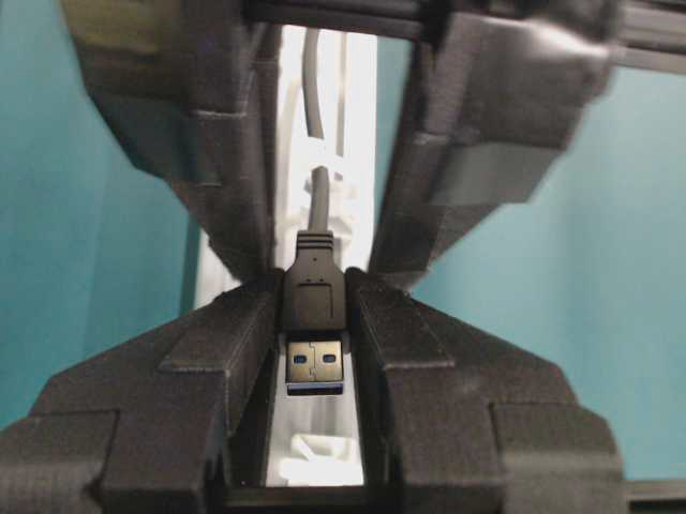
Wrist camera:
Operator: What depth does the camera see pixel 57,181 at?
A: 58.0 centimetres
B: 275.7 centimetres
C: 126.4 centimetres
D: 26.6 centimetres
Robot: D: 26.6 centimetres
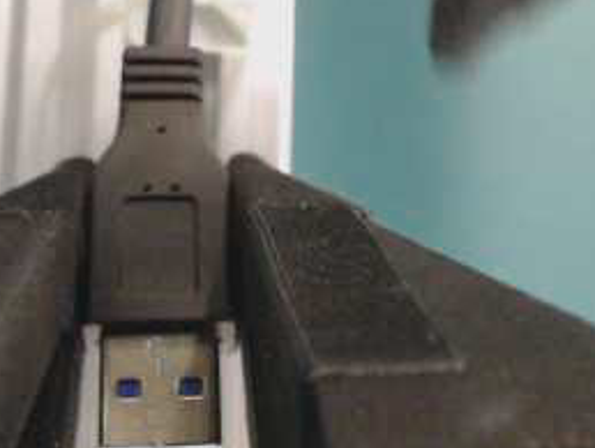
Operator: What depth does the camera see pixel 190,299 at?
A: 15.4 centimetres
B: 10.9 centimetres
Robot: A: 15.4 centimetres
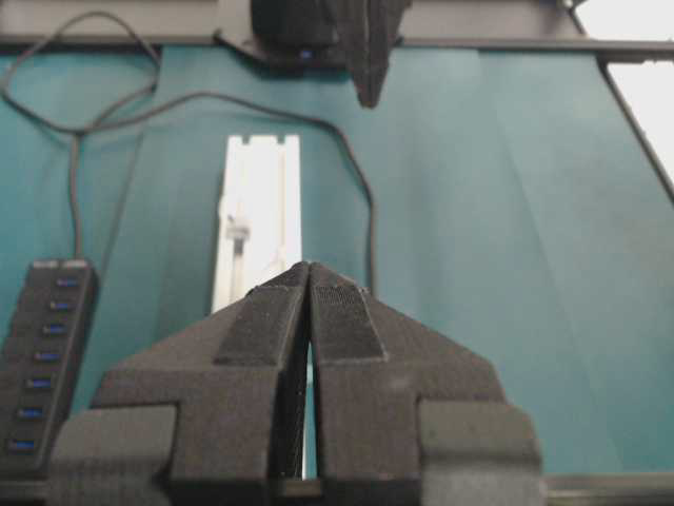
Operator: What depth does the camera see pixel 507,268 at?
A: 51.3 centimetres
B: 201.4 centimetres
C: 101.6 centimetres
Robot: A: 51.3 centimetres
